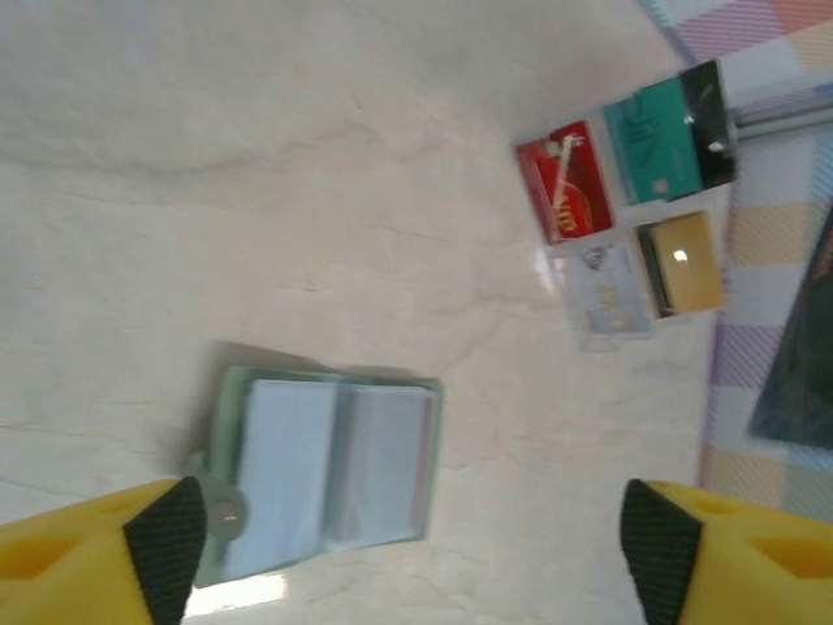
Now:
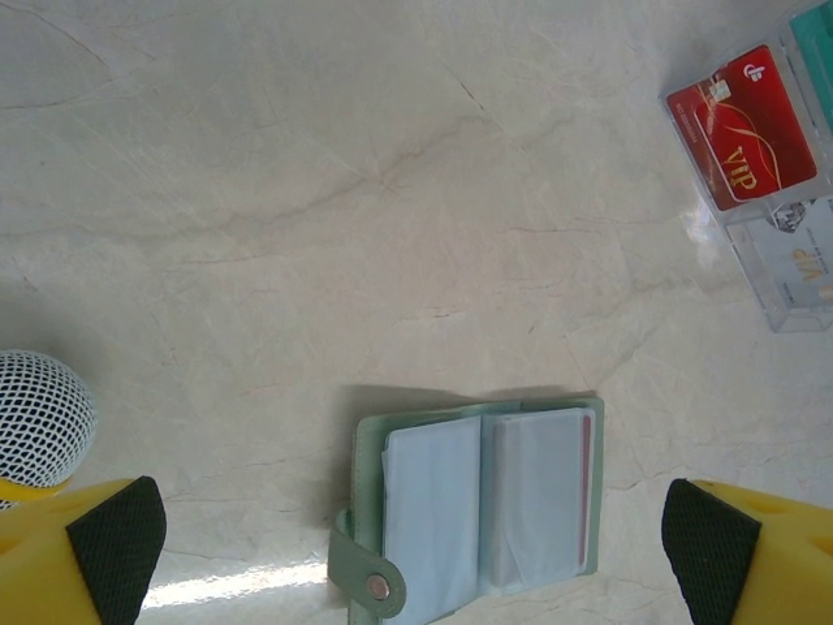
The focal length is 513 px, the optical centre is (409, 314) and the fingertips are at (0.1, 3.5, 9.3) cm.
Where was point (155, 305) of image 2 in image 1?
[32, 229]
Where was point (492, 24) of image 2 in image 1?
[384, 52]
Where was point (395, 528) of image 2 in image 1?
[250, 470]
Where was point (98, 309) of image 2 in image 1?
out of view
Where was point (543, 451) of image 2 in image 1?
[389, 422]
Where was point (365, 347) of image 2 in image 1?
[240, 306]
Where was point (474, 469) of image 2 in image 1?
[328, 429]
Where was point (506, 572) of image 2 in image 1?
[348, 529]
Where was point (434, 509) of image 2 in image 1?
[287, 462]
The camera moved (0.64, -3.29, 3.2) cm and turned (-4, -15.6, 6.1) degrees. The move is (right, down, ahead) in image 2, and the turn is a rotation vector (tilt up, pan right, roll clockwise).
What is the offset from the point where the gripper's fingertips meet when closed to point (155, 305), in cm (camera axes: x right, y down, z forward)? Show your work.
Same point in image 1: (32, 229)
Lens distortion: small
With the camera's turn undone = (32, 229) rotated by (4, 15.6, -6.1) degrees = (205, 235)
Parallax in y = 235 - 305 = -70 px
Pixels from centre = 235 - 314 = -79 px
Depth = (focal length * move down - pixels from centre * move ahead) / parallax = (513 * (-3.29) - (-79) * 3.2) / (-70) = (-1687.77 - (-252.8)) / (-70) = -1434.97 / (-70) = 20.5 cm
Right of the camera = (x - centre x) * depth / focal length = (155 - 409) * 20.5 / 513 = -10.2 cm
Down from the camera = (y - centre y) * depth / focal length = (305 - 314) * 20.5 / 513 = -0.4 cm
From the fingertips = (right, down, depth) - fingertips = (-10.2, -0.4, 20.5) - (0.1, 3.5, 9.3) = (-10.3, -3.9, 11.2) cm
If I closed now, would that point be between the fingertips? no
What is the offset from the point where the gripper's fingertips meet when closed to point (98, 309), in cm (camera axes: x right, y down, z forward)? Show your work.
Same point in image 1: out of view, so can't triangulate
Estimated depth ~ 19.6 cm
Right of the camera = (x - centre x) * depth / focal length = (98 - 409) * 19.6 / 513 = -11.9 cm
Down from the camera = (y - centre y) * depth / focal length = (309 - 314) * 19.6 / 513 = -0.2 cm
From the fingertips = (right, down, depth) - fingertips = (-11.9, -0.2, 19.6) - (0.1, 3.5, 9.3) = (-12.0, -3.7, 10.3) cm
If I closed now, would that point be between the fingertips? no
